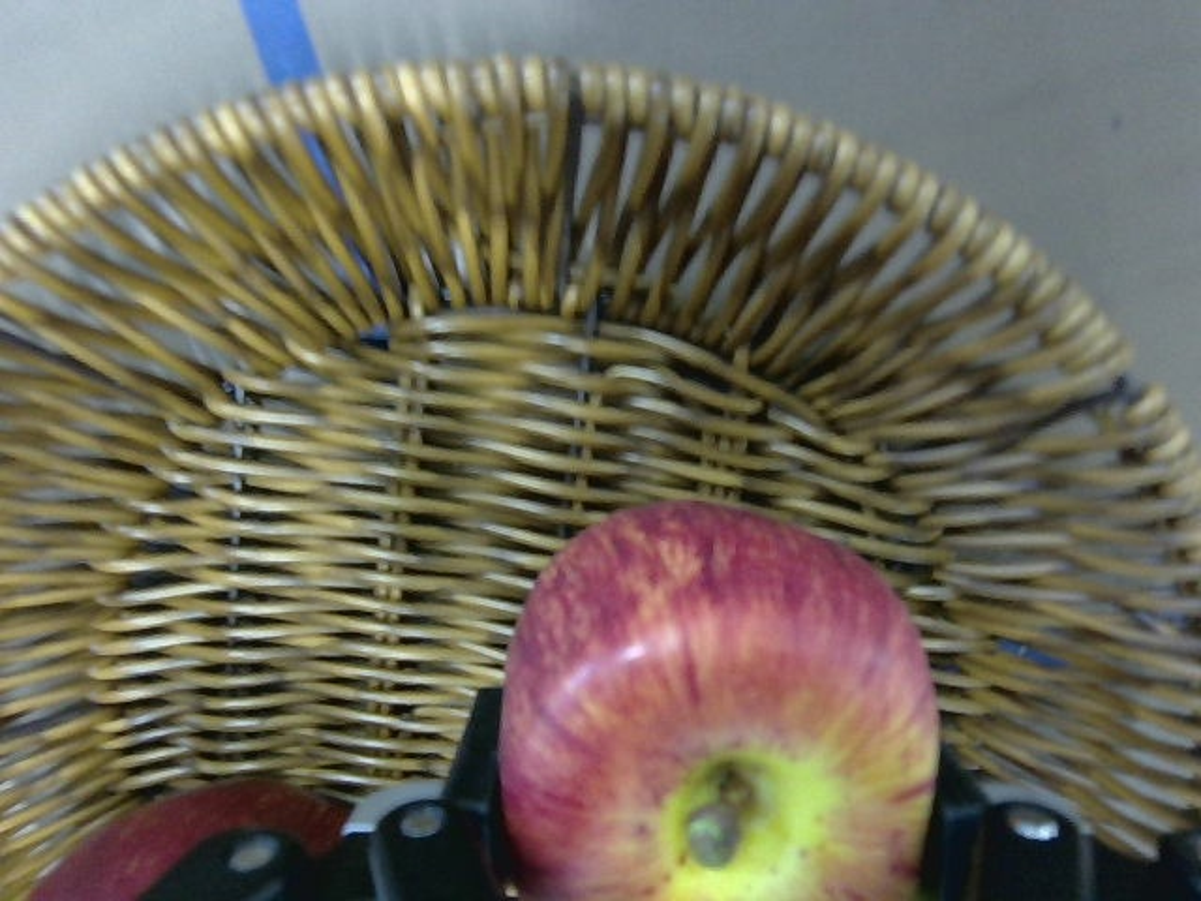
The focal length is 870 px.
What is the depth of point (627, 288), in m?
0.153
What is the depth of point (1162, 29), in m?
0.154
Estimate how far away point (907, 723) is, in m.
0.112
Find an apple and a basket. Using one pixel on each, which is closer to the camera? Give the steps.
Apple: pixel (719, 721), depth ≈ 10.8 cm
Basket: pixel (357, 336), depth ≈ 16.2 cm
Compare the depths: 10.8 < 16.2
Closer: apple
